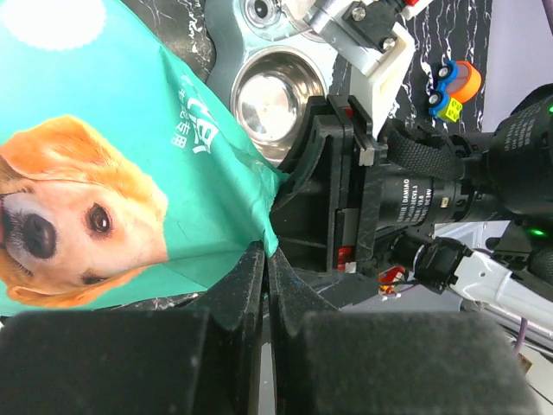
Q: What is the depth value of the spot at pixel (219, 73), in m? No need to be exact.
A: It's about 0.38 meters away.
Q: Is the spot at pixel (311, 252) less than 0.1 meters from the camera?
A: no
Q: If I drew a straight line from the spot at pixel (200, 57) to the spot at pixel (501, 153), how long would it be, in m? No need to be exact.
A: Somewhere around 0.33 meters.
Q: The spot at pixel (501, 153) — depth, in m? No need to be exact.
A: The spot at pixel (501, 153) sits about 0.16 meters away.
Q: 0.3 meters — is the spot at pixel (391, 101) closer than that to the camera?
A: yes
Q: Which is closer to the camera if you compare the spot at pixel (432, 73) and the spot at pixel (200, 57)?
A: The spot at pixel (200, 57) is closer.
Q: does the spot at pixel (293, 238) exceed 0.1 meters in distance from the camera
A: yes
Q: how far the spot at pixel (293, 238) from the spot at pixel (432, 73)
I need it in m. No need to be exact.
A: It comes to 0.52 meters.
